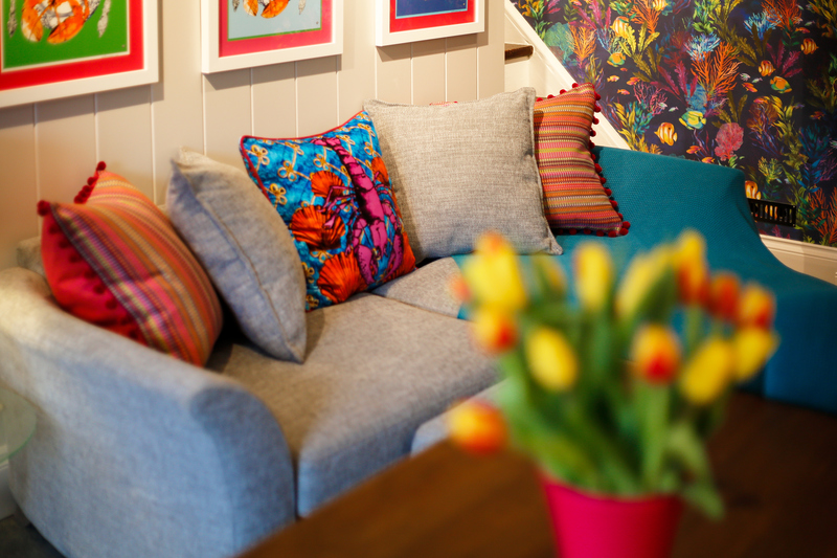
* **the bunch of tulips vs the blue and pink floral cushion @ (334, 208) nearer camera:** the bunch of tulips
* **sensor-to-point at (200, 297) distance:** 2.25 meters
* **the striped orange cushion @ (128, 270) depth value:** 2.16 meters
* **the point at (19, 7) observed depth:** 2.33 meters
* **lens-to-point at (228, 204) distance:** 2.34 meters
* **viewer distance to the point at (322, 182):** 2.66 meters
